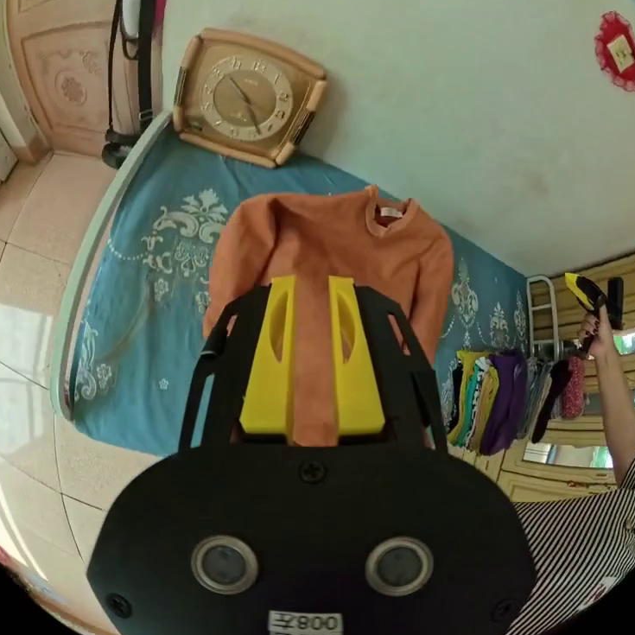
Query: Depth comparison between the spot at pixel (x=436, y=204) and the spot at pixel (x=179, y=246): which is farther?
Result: the spot at pixel (x=436, y=204)
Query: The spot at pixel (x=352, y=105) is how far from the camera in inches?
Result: 23.6 inches
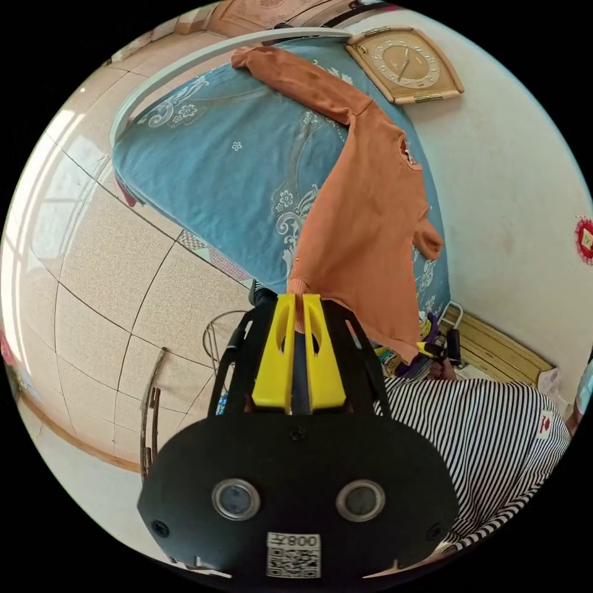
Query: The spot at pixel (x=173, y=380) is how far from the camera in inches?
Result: 44.9 inches
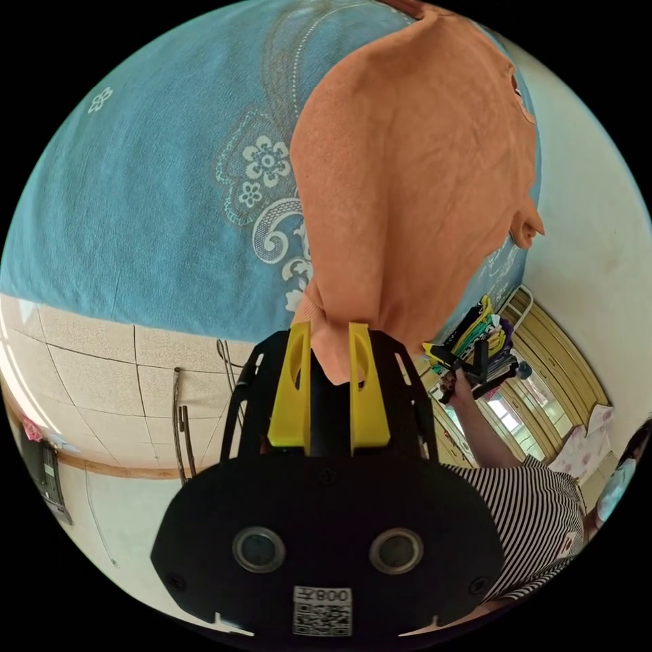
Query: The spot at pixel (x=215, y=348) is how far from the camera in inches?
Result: 39.5 inches
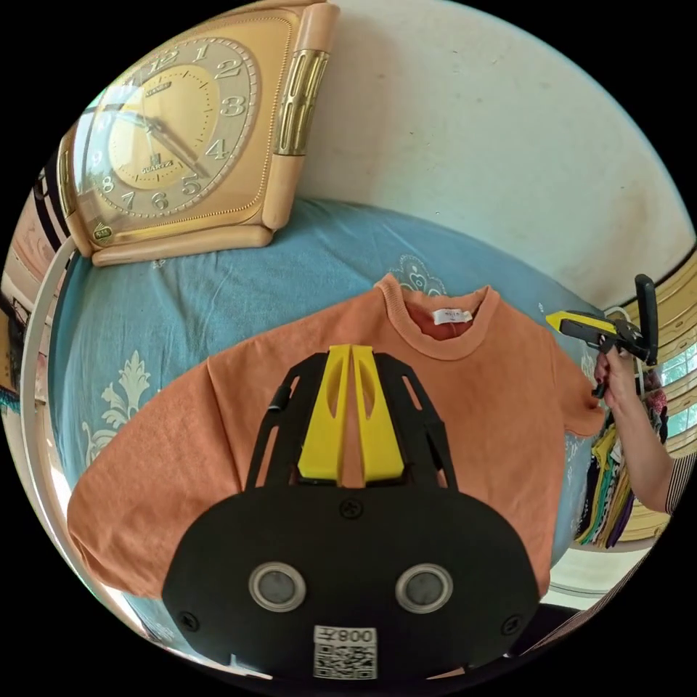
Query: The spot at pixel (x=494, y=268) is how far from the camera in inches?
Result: 15.2 inches
